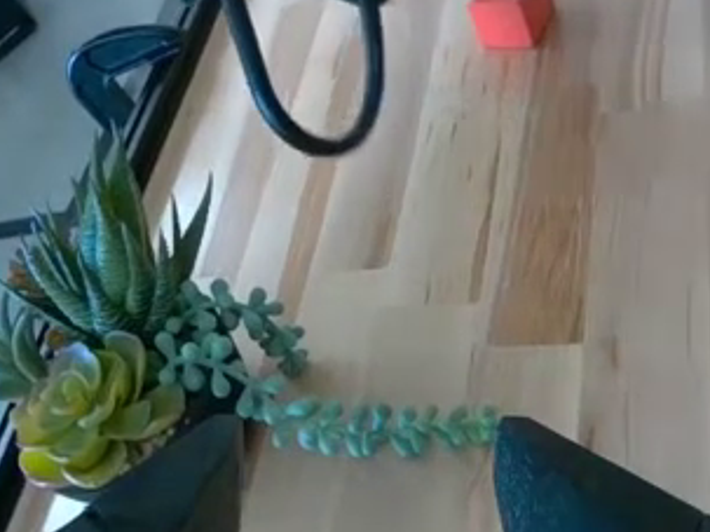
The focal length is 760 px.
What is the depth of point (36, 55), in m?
3.161
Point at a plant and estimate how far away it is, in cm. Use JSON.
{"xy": [90, 420], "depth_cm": 28.2}
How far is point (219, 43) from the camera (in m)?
0.544
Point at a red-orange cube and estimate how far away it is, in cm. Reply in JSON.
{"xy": [511, 12], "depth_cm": 38.0}
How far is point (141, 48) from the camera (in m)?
0.528
